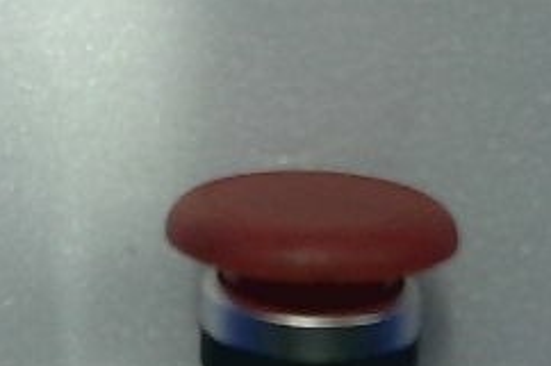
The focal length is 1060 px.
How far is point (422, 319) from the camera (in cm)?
16.3
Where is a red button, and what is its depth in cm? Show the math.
Position in the image: (294, 235)
Endpoints: (169, 239), (456, 239)
Size in the image = 456 − 169 = 287 px
Actual size ≈ 3.7 cm
Distance = focal length × actual size / size in the image = 1060 × 3.7 / 287 = 13.7 cm
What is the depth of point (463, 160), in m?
0.16
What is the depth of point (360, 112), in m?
0.16
